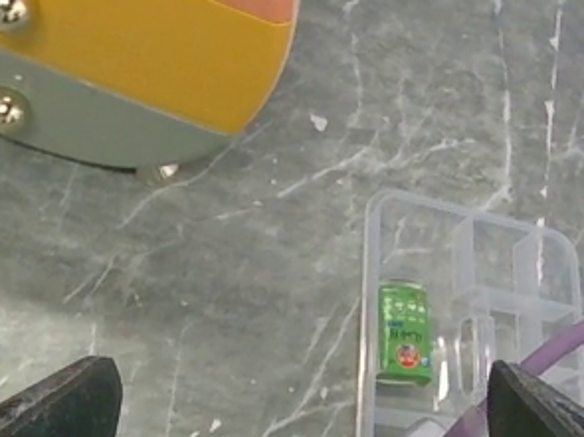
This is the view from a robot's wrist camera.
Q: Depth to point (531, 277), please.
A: Approximately 52.6 cm
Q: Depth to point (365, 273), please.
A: Approximately 48.0 cm
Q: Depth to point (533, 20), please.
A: Approximately 66.4 cm
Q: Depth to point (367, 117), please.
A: Approximately 55.4 cm
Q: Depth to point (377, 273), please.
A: Approximately 47.2 cm
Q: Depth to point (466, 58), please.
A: Approximately 61.5 cm
